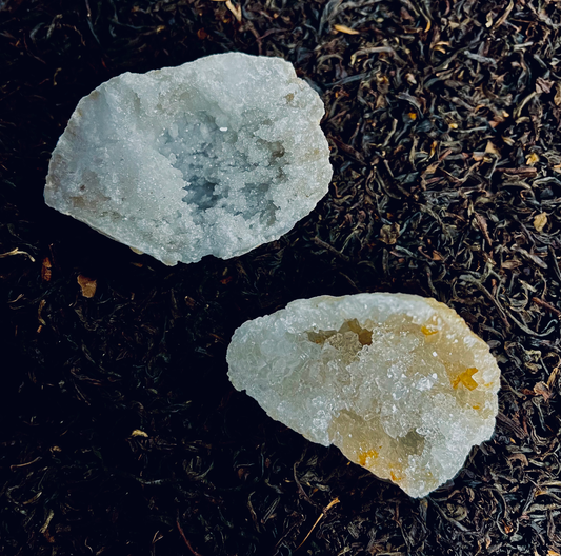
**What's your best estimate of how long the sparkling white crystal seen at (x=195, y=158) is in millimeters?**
64 millimeters

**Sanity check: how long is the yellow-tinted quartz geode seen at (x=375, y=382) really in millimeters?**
61 millimeters

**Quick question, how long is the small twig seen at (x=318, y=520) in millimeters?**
16 millimeters

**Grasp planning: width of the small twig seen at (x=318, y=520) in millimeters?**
1 millimeter

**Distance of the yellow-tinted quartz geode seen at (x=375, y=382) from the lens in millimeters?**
186 millimeters

